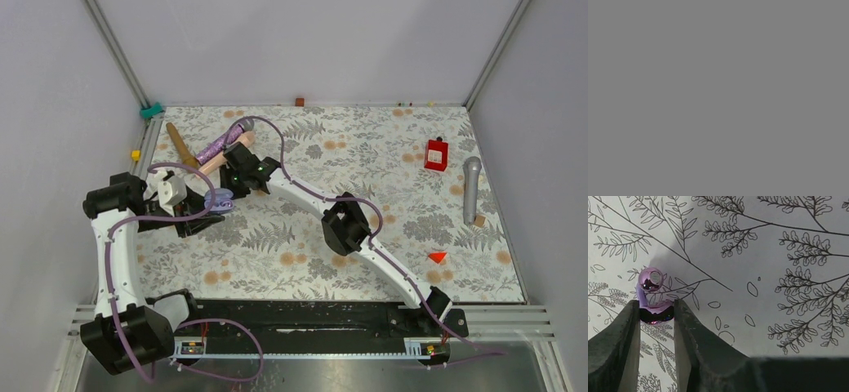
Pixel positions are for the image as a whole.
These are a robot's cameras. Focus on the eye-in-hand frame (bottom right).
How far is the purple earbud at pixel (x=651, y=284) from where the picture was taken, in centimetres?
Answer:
15.0 cm
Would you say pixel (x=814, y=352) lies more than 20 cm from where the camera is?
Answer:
no
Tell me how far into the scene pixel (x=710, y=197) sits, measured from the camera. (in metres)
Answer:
0.131 m
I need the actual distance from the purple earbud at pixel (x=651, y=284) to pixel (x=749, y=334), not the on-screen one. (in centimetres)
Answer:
5.4 cm
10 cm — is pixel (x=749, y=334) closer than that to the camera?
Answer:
no
